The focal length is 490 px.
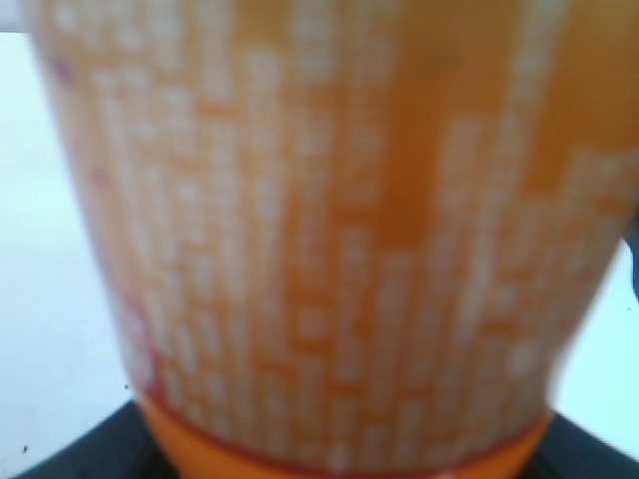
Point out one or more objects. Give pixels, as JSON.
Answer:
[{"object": "blurred orange label", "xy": [329, 231]}]

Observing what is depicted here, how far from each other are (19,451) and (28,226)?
122mm

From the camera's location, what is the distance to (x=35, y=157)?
28.6 centimetres

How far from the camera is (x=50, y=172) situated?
273mm

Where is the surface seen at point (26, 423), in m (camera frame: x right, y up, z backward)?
(-0.093, -0.064, -0.157)

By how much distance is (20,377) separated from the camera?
0.563ft

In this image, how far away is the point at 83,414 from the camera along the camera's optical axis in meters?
0.159

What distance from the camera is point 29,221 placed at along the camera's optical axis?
24.1 centimetres

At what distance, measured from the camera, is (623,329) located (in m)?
0.200

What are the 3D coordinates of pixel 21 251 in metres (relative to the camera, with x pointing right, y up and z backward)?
(-0.134, -0.013, -0.224)

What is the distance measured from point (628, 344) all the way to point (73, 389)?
0.204 meters

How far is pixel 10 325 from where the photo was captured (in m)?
0.190

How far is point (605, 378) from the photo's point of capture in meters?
0.182
